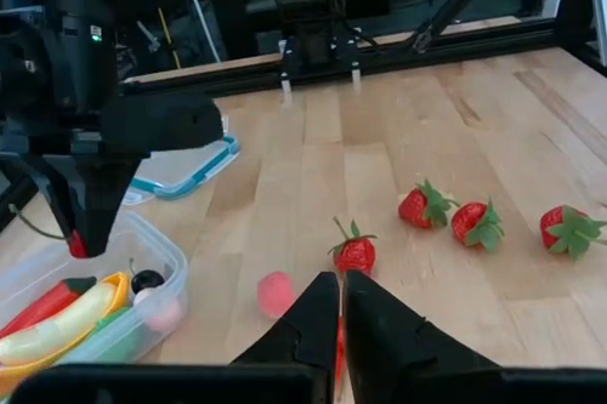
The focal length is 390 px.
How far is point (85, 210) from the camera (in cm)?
24.7
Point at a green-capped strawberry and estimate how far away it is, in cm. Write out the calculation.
Position in the image: (477, 229)
Endpoints: (455, 233), (500, 221)
Span in the image = sqrt((500 - 455)^2 + (233 - 221)^2) = 47 px
True span: about 3.3 cm
Distance = focal length * true span / span in the image = 390 * 3.3 / 47 = 27.4 cm
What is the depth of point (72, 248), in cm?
26.3
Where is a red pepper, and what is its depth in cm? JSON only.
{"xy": [67, 290], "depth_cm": 29.4}
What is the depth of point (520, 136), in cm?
40.9
